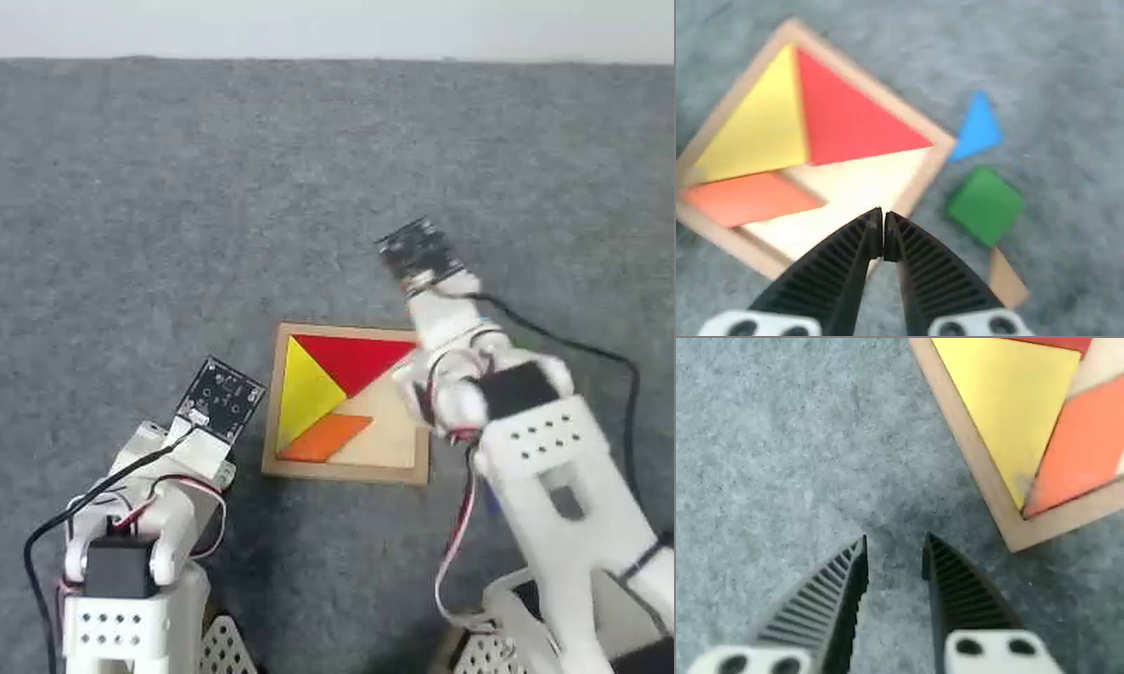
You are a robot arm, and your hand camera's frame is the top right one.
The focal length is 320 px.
If you measured straight from the small triangle near (x=978, y=128) to point (x=724, y=294) with a ruler, what would you get? -> Around 172 millimeters.
What's the length of the vector from point (x=930, y=273) to the square near (x=984, y=204)? -> Around 98 millimeters.
What is the depth value of the small triangle near (x=978, y=128)? -> Around 185 millimeters.
